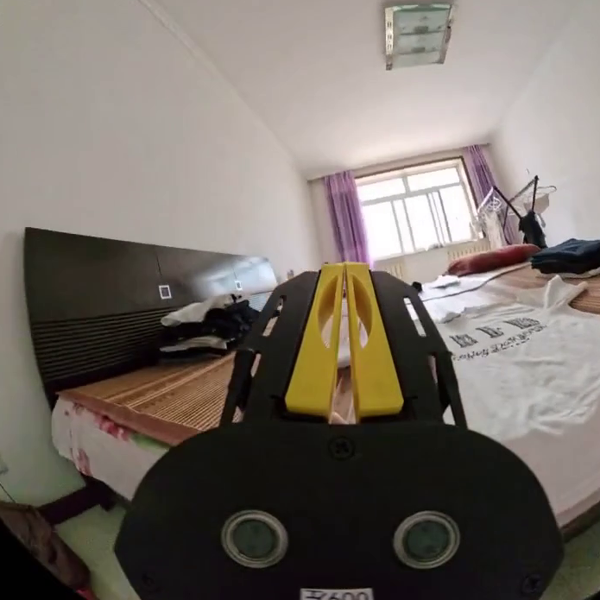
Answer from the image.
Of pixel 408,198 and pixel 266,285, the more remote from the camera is pixel 408,198.
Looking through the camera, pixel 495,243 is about 3.19 m away.
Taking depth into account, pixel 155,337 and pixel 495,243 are 4.72 m apart.
